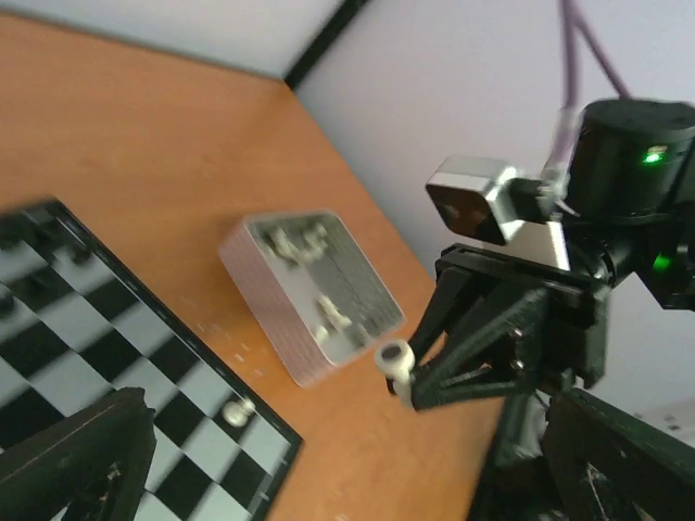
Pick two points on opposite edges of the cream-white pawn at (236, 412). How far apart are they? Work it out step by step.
Actual span ≈ 2.6 cm
Opposite edges: (228, 423), (248, 398)
Span in the image = √((248 - 228)² + (423 - 398)²) = 32 px
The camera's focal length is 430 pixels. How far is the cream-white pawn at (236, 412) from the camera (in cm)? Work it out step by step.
Depth = focal length · actual span / span in the image = 430 · 2.6 / 32 = 34.9 cm
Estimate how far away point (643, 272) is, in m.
0.29
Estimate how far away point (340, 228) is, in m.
0.55
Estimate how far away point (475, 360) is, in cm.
24.7
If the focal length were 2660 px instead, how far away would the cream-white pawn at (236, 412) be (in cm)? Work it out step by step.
Depth = focal length · actual span / span in the image = 2660 · 2.6 / 32 = 216.1 cm
